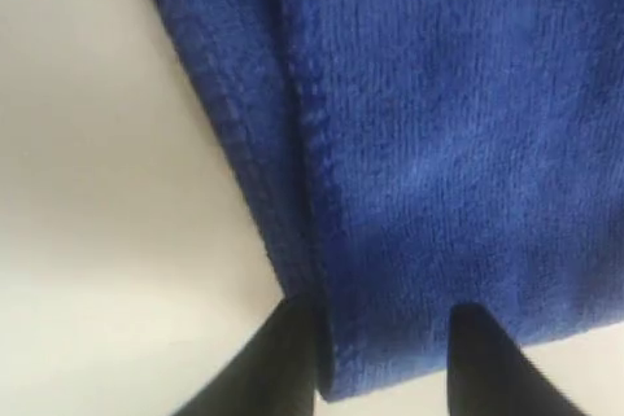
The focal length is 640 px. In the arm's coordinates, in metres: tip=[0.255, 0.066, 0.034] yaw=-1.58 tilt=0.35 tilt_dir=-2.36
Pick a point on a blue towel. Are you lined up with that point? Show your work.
Blue towel: at (520, 105)
Where the gripper would land: (362, 300)
Error right in the picture ~ 0.034 m
Error up in the picture ~ 0.036 m
Picture right, in the arm's axes = (cos(yaw), sin(yaw)) = (cos(-1.58), sin(-1.58)) = (-0.009, -1.000)
Picture up, in the arm's axes = (-sin(yaw), cos(yaw)) = (1.000, -0.009)
Move = error right * picture right + error up * picture up = 0.034 * (-0.009, -1.000) + 0.036 * (1.000, -0.009) = (0.036, -0.034) m
Target = tip + move = (0.255, 0.066) + (0.036, -0.034) = (0.291, 0.032) m
Length of the move = sqrt(0.036**2 + (-0.034)**2) = 0.050 m
Lined up (within 0.02 m)? 0.050 >= 0.02, so no
